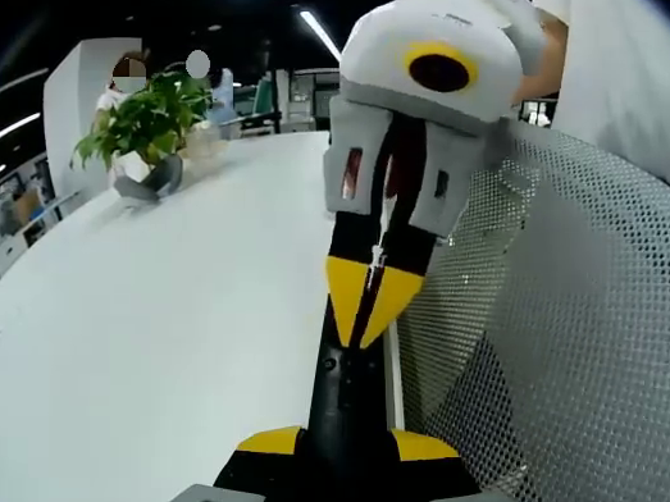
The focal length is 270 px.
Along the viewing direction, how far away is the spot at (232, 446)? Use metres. about 0.10 metres
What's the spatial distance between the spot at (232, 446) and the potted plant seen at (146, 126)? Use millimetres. about 650 millimetres
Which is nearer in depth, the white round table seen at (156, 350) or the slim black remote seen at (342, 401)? the slim black remote
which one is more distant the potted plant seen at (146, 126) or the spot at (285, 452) the potted plant seen at (146, 126)
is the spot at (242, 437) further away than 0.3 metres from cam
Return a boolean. false
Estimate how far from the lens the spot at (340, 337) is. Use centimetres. about 13 centimetres
